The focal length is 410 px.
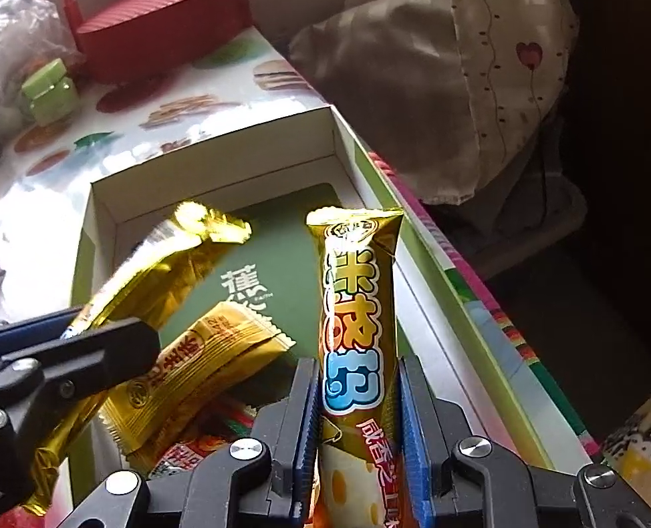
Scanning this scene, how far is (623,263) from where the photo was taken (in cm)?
74.2

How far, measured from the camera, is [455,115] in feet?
1.700

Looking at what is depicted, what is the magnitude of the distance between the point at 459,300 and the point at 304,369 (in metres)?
0.057

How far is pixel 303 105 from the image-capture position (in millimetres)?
298

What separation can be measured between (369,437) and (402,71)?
54.9cm

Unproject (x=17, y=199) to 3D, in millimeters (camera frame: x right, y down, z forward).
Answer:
(-274, -56, 286)

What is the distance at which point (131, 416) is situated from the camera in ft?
0.461

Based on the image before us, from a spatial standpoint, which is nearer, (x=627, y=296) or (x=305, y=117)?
(x=305, y=117)

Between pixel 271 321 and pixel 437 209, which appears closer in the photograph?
pixel 271 321

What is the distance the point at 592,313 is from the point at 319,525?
0.938 meters

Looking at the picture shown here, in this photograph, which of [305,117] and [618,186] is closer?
[305,117]

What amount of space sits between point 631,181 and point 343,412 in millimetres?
840

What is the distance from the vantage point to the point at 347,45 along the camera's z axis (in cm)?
55.9

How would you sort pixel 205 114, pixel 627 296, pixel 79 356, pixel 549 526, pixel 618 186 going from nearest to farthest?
pixel 549 526 → pixel 79 356 → pixel 205 114 → pixel 618 186 → pixel 627 296

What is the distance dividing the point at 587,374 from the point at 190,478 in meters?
0.890

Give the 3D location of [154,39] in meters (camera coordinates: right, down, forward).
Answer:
(-0.190, -0.242, 0.373)

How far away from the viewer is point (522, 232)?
62.9 cm

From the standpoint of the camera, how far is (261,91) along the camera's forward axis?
1.059ft

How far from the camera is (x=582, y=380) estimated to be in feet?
2.345

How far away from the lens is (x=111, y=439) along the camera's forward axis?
0.145m

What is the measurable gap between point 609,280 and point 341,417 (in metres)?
0.957

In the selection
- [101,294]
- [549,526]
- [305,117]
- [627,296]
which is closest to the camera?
[549,526]

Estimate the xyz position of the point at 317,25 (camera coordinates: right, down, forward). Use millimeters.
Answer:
(-19, -403, 613)
